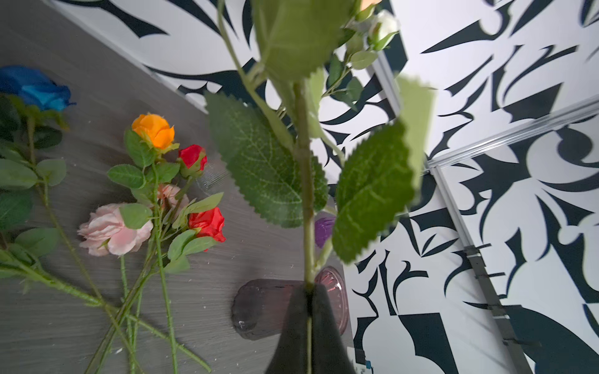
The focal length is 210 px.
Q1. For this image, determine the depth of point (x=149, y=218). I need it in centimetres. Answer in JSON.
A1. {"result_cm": 31.1}

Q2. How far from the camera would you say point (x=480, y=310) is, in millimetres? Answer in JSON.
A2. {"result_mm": 634}

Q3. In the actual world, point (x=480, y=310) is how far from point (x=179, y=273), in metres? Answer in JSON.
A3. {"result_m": 0.827}

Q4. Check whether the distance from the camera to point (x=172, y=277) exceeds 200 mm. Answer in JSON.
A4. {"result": true}

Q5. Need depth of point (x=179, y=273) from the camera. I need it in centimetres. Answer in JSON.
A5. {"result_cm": 36.6}

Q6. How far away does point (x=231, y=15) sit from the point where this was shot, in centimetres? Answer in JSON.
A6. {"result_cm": 40.7}

